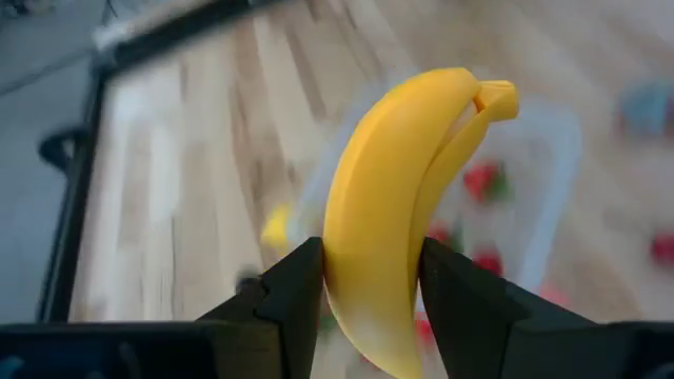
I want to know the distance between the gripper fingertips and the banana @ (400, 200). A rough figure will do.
3 cm
